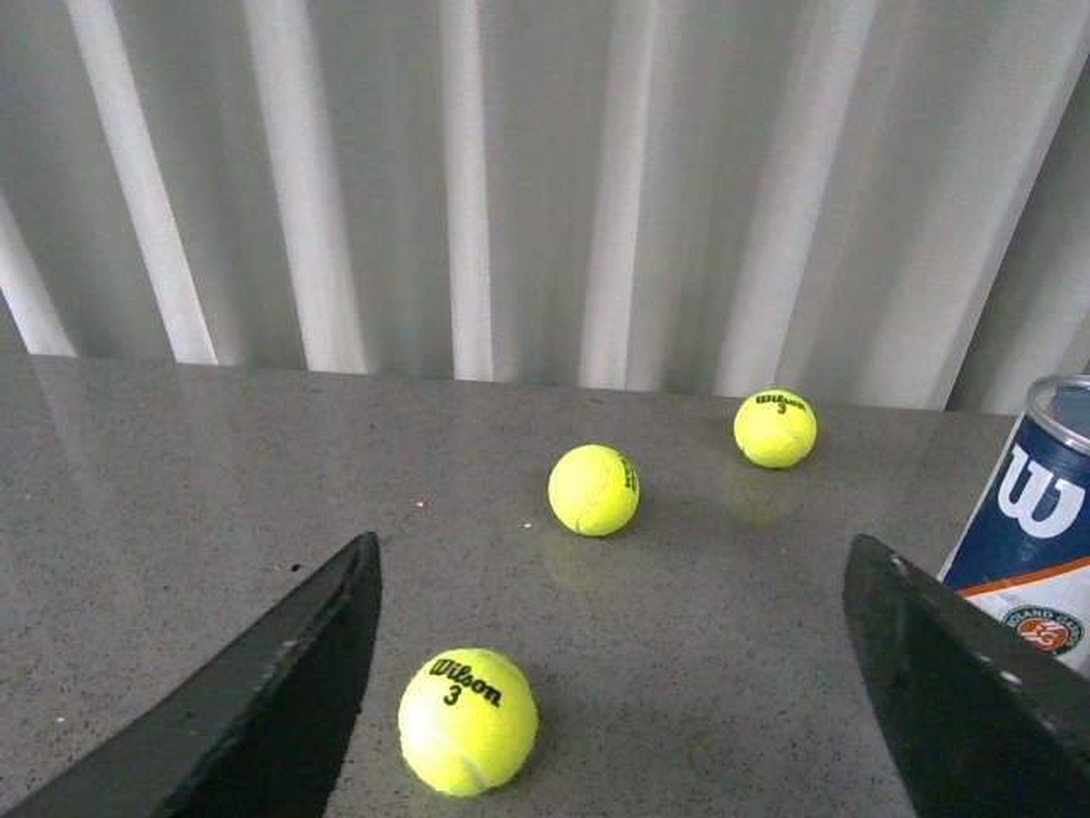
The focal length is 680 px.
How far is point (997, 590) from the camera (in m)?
0.311
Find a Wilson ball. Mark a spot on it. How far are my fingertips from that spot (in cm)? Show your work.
Where the fingertips would meet: pixel (603, 562), depth ≈ 10.2 cm
Wilson ball: pixel (467, 721), depth ≈ 31.3 cm
Forward = object depth - fingertip depth = 31.3 - 10.2 = 21.1 cm
Right of the fingertips ≈ -4.4 cm
Down from the fingertips ≈ 11.9 cm
Straight-line distance = √(forward² + right² + down²) = √(21.1² + (-4.4)² + 11.9²) = 24.6 cm
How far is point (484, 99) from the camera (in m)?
0.555
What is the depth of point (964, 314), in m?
0.640
